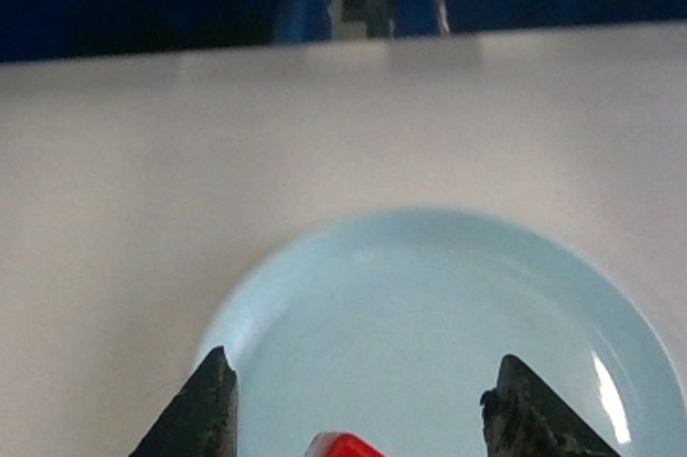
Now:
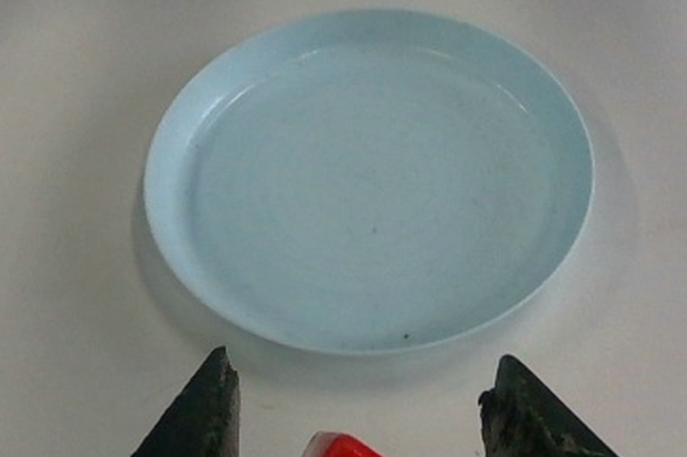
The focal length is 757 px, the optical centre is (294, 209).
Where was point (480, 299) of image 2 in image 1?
out of view
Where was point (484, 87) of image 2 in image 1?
[555, 303]
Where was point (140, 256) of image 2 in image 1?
out of view
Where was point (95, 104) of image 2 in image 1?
[127, 300]
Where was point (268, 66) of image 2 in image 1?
[316, 268]
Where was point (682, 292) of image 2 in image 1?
out of view
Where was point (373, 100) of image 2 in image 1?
[433, 314]
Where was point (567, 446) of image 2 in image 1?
on the gripper
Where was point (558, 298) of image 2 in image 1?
out of view
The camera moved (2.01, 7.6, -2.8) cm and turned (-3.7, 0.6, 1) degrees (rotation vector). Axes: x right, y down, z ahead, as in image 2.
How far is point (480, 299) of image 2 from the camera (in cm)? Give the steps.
In image 1: out of view, so can't triangulate
Estimated depth ≈ 28.9 cm
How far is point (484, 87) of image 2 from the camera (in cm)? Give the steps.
In image 1: (555, 303)
Lens distortion: small
Without the rotation = (555, 303) rotated by (3.7, -0.6, -1) degrees = (546, 249)
Shift in y = 249 − 87 = 162 px
Pixels from centre = 249 − 209 = 40 px
Depth = (focal length × move down − pixels from centre × move ahead) ÷ shift = (757 × 7.6 − 40 × (-2.8)) ÷ 162 = (5753.2 − (-112)) ÷ 162 = 5865.2 ÷ 162 = 36.2 cm
